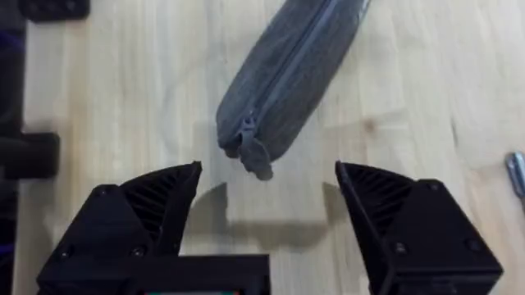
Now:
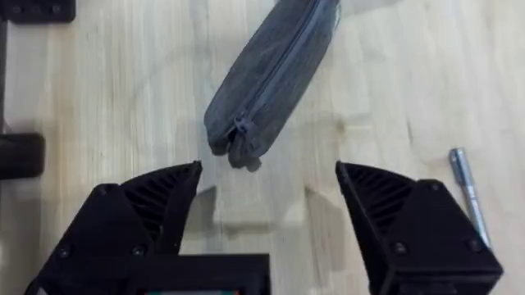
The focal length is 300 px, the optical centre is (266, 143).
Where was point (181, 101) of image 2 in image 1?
[194, 98]
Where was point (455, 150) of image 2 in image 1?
[513, 154]
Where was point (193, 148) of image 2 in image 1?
[204, 148]
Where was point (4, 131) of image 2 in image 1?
[23, 131]
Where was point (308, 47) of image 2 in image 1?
[328, 35]
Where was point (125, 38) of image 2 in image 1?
[138, 33]
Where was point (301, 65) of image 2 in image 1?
[320, 55]
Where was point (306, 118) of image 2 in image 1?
[330, 116]
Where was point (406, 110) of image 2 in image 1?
[450, 106]
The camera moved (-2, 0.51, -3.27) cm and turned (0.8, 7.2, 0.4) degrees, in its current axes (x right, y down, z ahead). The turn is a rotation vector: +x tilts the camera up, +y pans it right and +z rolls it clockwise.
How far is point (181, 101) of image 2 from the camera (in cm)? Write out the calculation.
Same point in image 1: (194, 98)
Lens distortion: small
Without the rotation = (194, 98) rotated by (-0.8, -7.2, -0.4) degrees = (153, 101)
Shift in x = 153 − 181 = -28 px
Pixels from centre = 153 − 266 = -113 px
Depth = (focal length × move right − pixels from centre × move ahead) / shift = (300 × (-2) − (-113) × (-3.27)) / (-28) = (-600 − 369.51) / (-28) = -969.51 / (-28) = 34.6 cm
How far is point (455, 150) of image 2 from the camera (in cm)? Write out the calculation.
Same point in image 1: (513, 154)
Lens distortion: small
Without the rotation = (513, 154) rotated by (-0.8, -7.2, -0.4) degrees = (456, 156)
Shift in y = 156 − 150 = 6 px, too small to triangulate
Depth ≈ 35.7 cm
